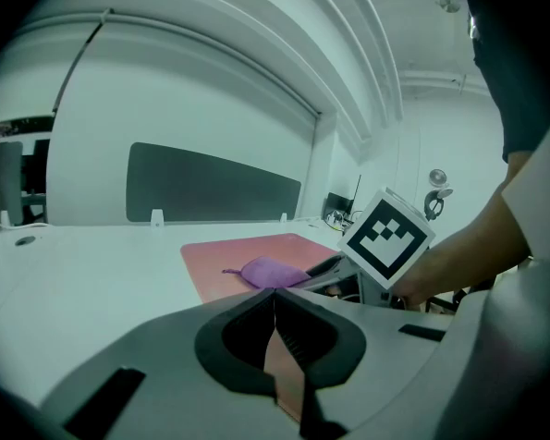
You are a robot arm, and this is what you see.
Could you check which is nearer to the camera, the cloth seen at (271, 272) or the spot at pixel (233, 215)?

the cloth seen at (271, 272)

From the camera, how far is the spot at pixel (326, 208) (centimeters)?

115.6 centimeters

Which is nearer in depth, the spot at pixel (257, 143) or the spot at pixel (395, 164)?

the spot at pixel (257, 143)

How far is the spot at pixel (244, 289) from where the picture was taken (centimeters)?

20.7 centimeters

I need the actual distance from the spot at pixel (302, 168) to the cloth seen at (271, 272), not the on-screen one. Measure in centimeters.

115.9 centimeters

